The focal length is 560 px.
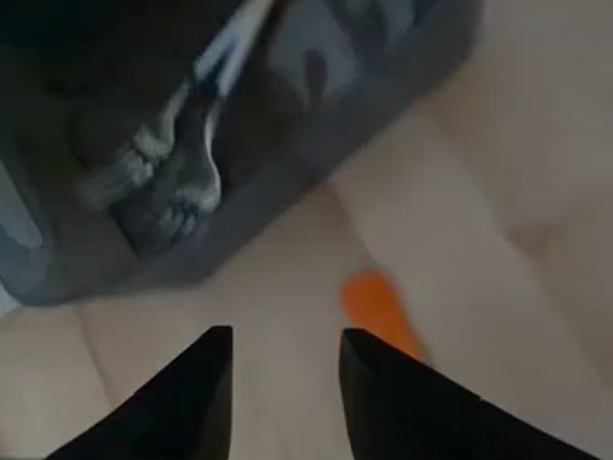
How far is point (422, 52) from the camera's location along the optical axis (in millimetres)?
235

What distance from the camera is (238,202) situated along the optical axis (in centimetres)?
24.4

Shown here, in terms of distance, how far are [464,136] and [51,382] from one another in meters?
0.216

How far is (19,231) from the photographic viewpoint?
20.6 centimetres

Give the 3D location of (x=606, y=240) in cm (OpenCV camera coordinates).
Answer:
(10.2, 0.4, 20.4)

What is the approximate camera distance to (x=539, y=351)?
20.3 centimetres

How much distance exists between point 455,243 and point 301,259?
0.198ft

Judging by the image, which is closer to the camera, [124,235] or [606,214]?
[606,214]

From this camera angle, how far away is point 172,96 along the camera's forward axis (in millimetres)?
265

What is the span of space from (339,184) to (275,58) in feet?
0.219

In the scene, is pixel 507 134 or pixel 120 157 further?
pixel 120 157

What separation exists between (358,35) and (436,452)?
0.207 meters

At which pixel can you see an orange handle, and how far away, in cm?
[382, 315], 21.8 cm

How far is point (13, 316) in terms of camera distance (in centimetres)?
27.3

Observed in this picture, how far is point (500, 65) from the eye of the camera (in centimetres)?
22.6

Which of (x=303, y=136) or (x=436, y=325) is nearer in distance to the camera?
(x=436, y=325)

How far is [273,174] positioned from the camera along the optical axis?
9.55 inches

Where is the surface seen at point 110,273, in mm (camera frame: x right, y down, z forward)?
(-86, 19, 237)
